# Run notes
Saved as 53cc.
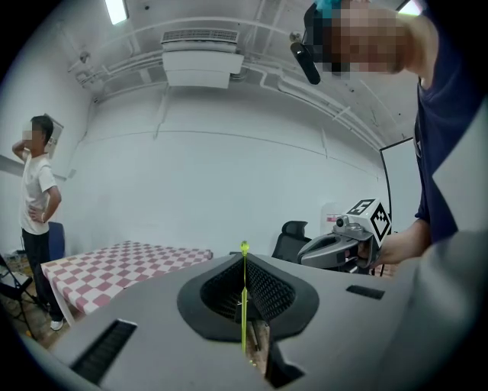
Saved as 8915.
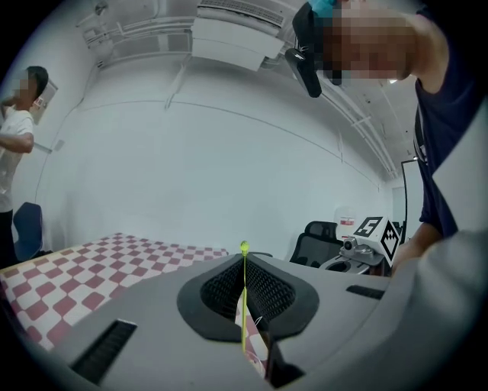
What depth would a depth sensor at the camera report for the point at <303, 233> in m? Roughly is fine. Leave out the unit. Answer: 1.1
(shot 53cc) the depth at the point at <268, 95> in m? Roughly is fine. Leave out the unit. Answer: 1.6
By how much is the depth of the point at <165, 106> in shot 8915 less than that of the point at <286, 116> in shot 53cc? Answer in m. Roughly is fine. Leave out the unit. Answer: 0.7
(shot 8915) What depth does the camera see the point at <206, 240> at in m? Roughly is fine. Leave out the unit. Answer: 0.9
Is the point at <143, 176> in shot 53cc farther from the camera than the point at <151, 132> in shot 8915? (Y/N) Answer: Y.
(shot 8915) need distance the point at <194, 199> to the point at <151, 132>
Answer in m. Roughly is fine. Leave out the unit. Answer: 0.8
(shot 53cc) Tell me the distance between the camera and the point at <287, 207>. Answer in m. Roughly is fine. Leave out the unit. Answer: 1.4
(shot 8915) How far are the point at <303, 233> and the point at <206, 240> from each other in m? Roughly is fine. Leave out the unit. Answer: 1.0
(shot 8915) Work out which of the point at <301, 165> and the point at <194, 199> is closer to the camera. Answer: point at <194, 199>
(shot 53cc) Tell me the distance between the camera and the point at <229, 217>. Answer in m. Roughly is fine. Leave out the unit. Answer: 1.2
